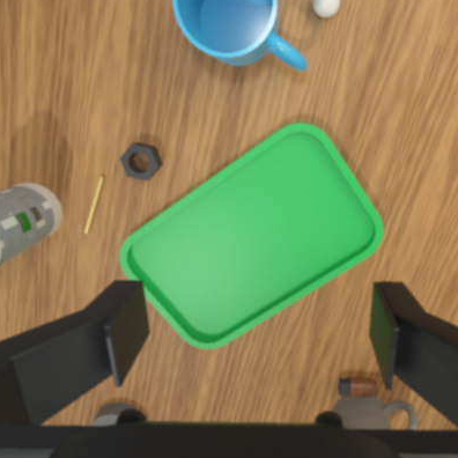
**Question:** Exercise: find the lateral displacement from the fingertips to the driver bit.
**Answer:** 7.4 in left

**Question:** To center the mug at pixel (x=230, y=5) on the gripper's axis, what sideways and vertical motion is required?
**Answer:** 1.7 in left, 5.2 in up

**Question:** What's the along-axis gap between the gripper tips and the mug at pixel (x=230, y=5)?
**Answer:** 10.6 in

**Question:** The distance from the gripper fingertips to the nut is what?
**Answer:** 11.6 in

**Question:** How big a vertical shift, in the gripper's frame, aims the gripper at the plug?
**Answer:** 10.5 in down

